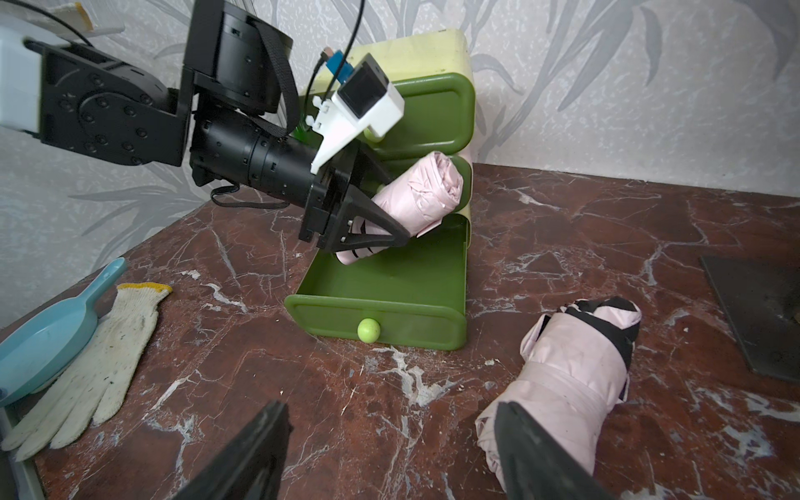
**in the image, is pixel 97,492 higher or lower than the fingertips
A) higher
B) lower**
B) lower

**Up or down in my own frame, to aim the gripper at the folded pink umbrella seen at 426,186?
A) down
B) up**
B) up

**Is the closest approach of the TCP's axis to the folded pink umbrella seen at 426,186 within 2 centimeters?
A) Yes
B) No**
B) No

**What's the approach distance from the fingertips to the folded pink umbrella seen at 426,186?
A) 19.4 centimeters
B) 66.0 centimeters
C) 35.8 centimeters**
A) 19.4 centimeters

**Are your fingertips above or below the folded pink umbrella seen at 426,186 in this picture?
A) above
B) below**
B) below

